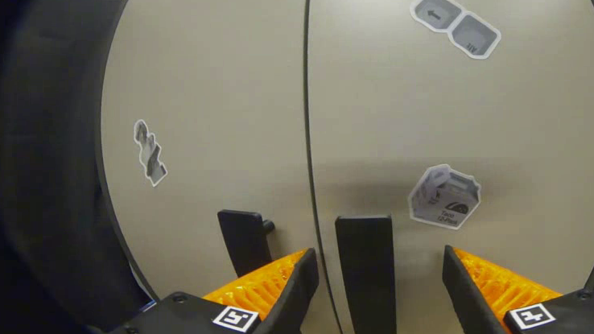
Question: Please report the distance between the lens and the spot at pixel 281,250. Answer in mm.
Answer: 184

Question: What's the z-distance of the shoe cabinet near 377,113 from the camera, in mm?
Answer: 145

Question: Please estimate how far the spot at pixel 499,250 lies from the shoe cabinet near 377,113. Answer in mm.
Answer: 140

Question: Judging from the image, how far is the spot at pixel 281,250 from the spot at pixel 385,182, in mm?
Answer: 96

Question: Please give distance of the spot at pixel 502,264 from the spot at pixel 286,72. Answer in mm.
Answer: 219

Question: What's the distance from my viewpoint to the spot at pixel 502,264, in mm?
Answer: 132

